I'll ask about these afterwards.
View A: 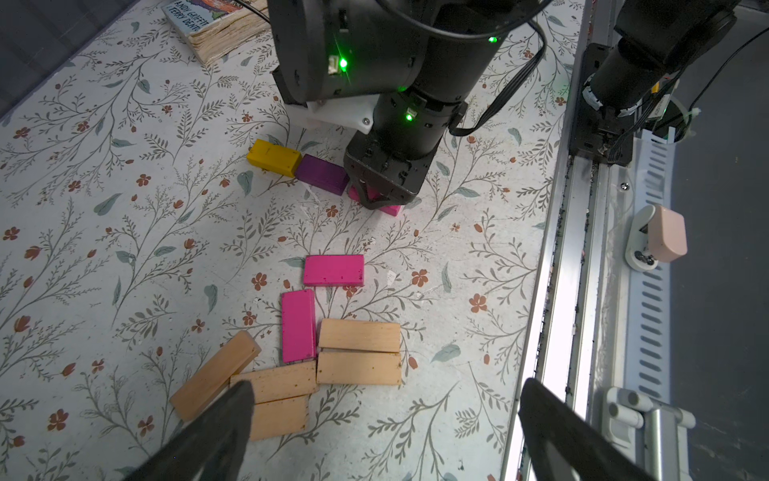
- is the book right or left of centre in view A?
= left
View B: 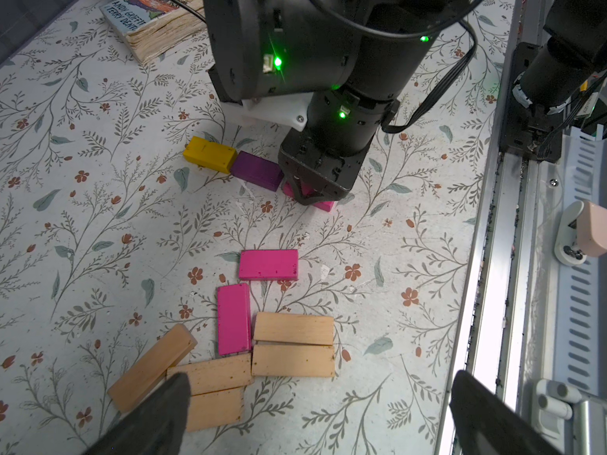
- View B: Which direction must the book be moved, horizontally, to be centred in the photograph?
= right
